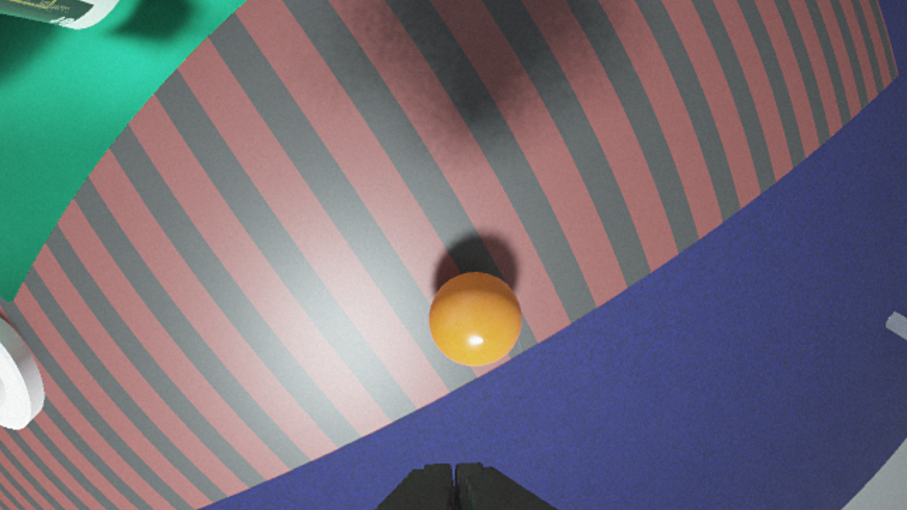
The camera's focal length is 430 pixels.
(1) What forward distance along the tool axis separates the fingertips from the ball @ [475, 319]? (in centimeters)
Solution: about 8.8 cm
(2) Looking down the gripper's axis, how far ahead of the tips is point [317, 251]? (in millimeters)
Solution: about 124 mm
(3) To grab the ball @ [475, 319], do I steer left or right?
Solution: right
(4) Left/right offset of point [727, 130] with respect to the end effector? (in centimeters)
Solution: 17.1 cm right
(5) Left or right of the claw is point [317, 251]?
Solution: left
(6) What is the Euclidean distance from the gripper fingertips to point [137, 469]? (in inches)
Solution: about 10.7 in
